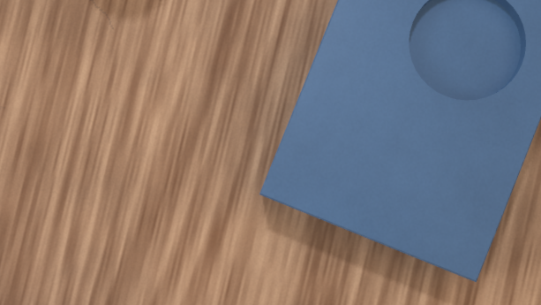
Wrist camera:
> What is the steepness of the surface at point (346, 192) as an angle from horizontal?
about 0°
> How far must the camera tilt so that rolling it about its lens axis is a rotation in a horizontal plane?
about 7°
